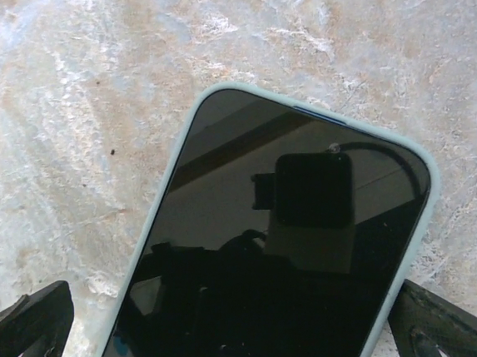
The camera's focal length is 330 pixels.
The phone located at x=271, y=255 sideways from the fingers: how far? Give it in inches. Return JSON. Use signs: + is left. -> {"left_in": -0.5}
Along the viewing direction, how far away is the phone located at x=271, y=255? Give it in inches. Return JSON. -> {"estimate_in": 3.9}
Give the up/down error between the gripper's forward axis and the phone located at x=271, y=255, measured in the wrist camera view. Give it in inches. Return JSON. Count up as positive. -> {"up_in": 0.4}
